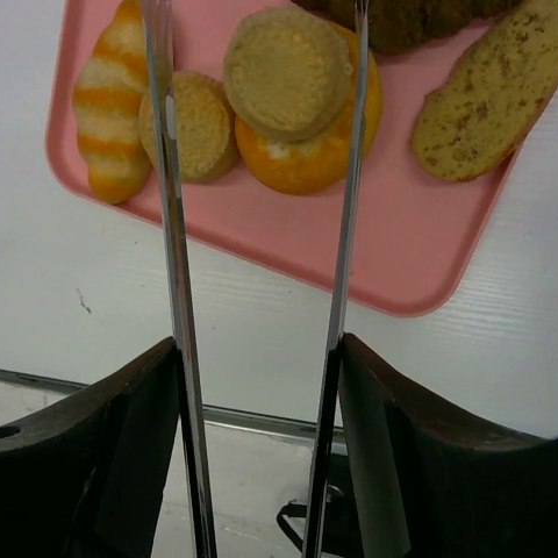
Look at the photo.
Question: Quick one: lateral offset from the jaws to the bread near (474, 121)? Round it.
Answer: Right by 11 cm

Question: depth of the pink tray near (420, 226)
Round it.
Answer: 29 cm

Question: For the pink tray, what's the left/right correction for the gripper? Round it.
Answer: Right by 10 cm

